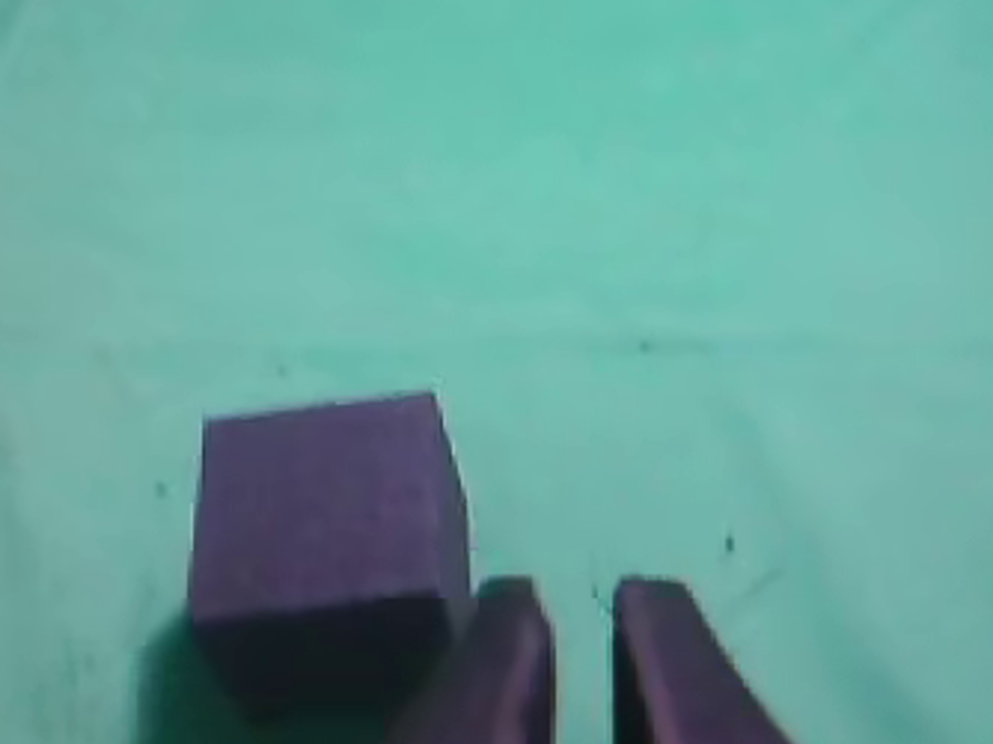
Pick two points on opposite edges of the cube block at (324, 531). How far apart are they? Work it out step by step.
Actual span ≈ 7.1 cm
Opposite edges: (309, 405), (346, 709)
Span in pixels = √((346 − 309)² + (709 − 405)²) = 306 px
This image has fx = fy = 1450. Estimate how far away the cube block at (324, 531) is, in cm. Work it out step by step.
Distance from the camera = focal length × actual span / span in pixels = 1450 × 7.1 / 306 = 33.6 cm
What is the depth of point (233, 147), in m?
0.495
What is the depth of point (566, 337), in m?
0.424
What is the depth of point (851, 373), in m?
0.405
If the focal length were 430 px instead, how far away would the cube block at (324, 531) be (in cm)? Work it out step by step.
Distance from the camera = focal length × actual span / span in pixels = 430 × 7.1 / 306 = 10.0 cm
